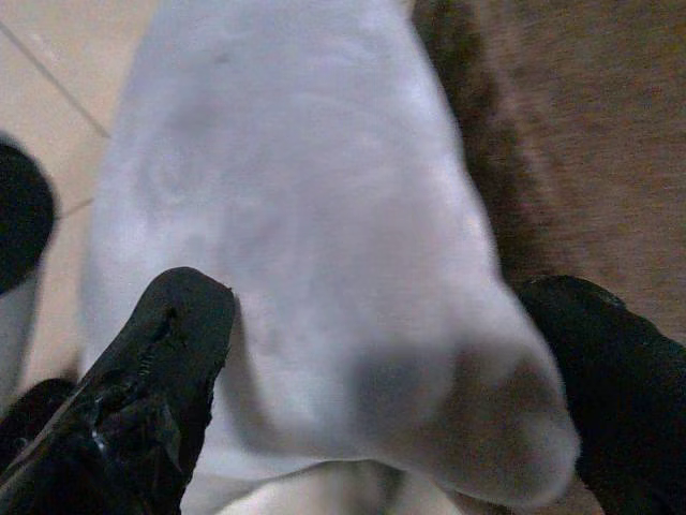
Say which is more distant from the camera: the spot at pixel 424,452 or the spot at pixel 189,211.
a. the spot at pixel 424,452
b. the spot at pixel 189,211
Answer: b
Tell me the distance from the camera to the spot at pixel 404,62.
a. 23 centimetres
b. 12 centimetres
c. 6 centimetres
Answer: b
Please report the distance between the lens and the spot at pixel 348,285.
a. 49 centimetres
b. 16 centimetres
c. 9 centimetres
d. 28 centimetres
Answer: c
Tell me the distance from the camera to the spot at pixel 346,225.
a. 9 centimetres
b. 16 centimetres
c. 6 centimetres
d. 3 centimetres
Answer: a
